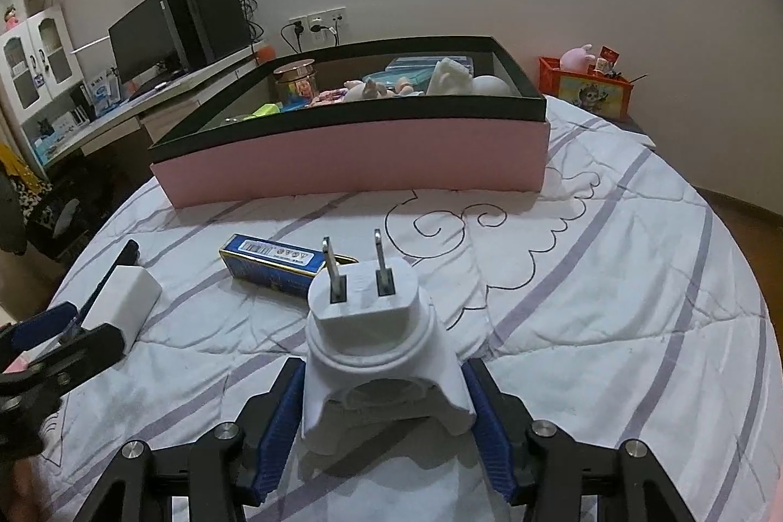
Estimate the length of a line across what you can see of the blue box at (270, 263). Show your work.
Actual size ≈ 2.2 cm
Edge pixels: (265, 286), (275, 241)
Size in the image = √((275 − 265)² + (286 − 241)²) = 46 px
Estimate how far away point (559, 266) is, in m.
0.138
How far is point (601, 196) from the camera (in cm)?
16.4
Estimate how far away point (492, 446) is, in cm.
7.7
